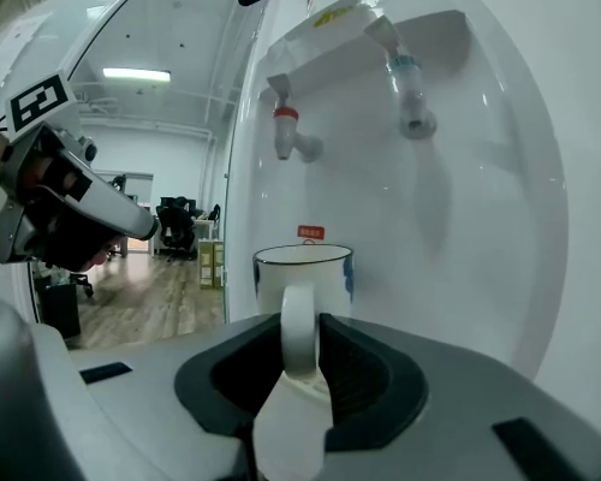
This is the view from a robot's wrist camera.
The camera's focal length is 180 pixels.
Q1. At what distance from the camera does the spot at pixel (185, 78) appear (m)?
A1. 2.350m.

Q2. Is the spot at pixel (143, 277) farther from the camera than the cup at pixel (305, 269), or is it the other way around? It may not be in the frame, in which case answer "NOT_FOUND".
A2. The spot at pixel (143, 277).

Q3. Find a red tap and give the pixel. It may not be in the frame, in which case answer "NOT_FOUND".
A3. (290, 131)

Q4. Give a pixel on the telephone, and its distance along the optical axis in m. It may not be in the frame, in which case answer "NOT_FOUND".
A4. NOT_FOUND

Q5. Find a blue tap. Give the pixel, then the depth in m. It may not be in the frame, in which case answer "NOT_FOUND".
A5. (408, 107), 0.085m

